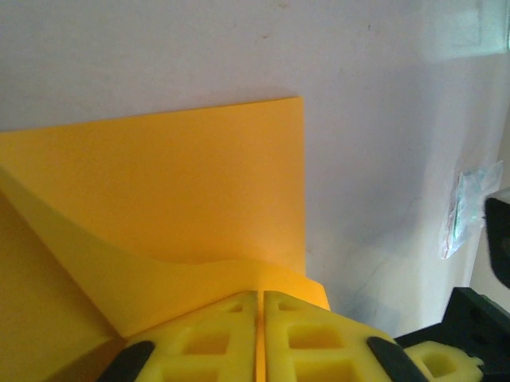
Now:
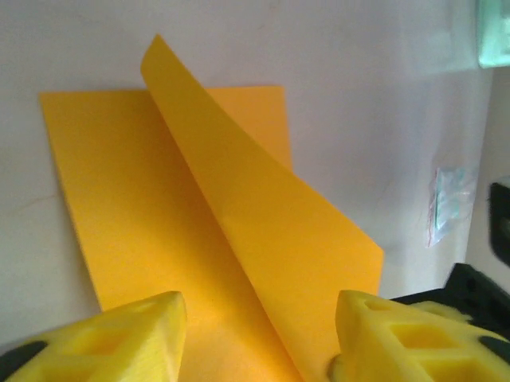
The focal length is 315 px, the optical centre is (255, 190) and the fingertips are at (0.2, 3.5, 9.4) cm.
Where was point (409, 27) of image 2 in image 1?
[432, 4]
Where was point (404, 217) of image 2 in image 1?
[424, 235]
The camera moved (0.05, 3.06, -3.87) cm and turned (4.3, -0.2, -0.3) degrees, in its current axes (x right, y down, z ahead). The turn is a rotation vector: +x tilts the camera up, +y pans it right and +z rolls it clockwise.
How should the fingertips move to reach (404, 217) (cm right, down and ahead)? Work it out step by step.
Match in image 1: (424, 235)
Lens distortion: small
Without the rotation = (424, 235) rotated by (-4.3, 0.2, 0.3) degrees = (427, 260)
Disparity in y = 260 − 217 = 43 px
Pixels from centre = 260 − 190 = 70 px
Depth = (focal length × move down − pixels from centre × move ahead) / disparity = (315 × 3.06 − 70 × (-3.87)) / 43 = (963.9 − (-270.9)) / 43 = 1234.8 / 43 = 28.7 cm
Right of the camera ≈ 13.8 cm
Down from the camera ≈ 2.5 cm
Offset = (right, down, depth) − fingertips = (13.8, 2.5, 28.7) − (0.2, 3.5, 9.4) = (13.6, -1.0, 19.3) cm
Would the fingertips close on that exact spot? no
